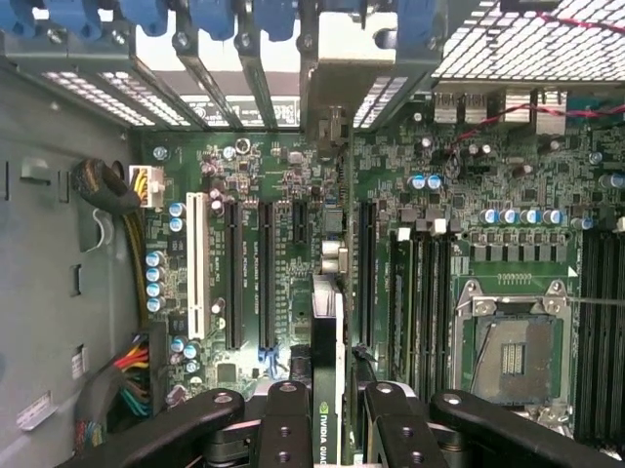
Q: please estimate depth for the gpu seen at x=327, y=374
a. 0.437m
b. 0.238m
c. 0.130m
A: c
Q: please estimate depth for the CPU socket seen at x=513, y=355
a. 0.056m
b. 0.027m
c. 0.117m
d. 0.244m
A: d
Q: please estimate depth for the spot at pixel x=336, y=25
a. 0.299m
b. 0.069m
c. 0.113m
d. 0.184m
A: c
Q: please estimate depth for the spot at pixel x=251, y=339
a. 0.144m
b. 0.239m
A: b
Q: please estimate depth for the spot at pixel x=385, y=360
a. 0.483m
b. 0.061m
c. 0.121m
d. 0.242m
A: d
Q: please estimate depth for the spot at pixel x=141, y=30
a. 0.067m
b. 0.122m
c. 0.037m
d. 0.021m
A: b
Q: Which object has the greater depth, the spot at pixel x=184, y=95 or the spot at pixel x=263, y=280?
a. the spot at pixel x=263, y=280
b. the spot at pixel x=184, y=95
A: a
